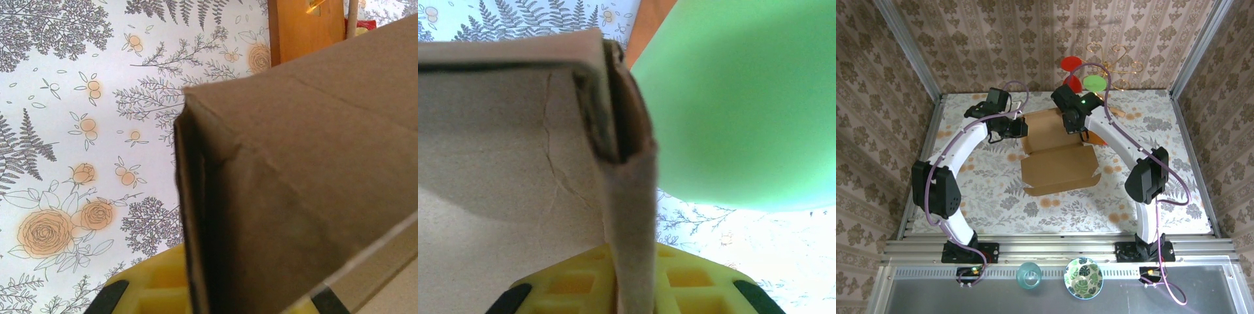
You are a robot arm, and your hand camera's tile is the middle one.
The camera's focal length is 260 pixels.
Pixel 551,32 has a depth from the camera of 0.283 m.
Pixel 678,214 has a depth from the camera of 0.297 m.
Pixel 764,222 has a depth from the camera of 0.318 m.
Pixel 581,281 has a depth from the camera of 0.071 m.
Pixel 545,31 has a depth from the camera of 0.282 m.
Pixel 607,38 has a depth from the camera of 0.294 m.
